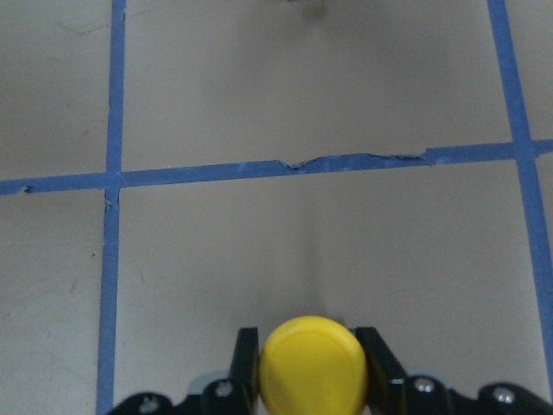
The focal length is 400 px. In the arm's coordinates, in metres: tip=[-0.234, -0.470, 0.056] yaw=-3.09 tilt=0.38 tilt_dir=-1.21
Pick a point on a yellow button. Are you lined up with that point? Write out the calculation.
Yellow button: at (314, 373)
Spot straight below the gripper: (307, 352)
Offset right in the picture ≈ 0.004 m
Offset up in the picture ≈ -0.006 m
Picture right, in the arm's axes = (cos(yaw), sin(yaw)) = (cos(-3.09), sin(-3.09)) = (-0.999, -0.052)
Picture up, in the arm's axes = (-sin(yaw), cos(yaw)) = (0.052, -0.999)
Move = offset right × picture right + offset up × picture up = 0.004 × (-0.999, -0.052) + (-0.006) × (0.052, -0.999) = (-0.004, 0.006) m
Goal = tip + move = (-0.234, -0.470) + (-0.004, 0.006) = (-0.238, -0.464) m
Length of the move = √((-0.004)² + 0.006²) = 0.007 m
Lined up (within 0.02 m)? 0.007 < 0.02, so yes
